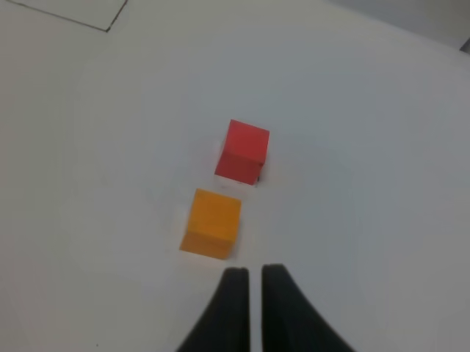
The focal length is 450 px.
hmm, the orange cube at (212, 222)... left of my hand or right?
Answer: Left
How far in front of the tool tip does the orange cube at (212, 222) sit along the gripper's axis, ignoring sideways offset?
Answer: 0.212 m
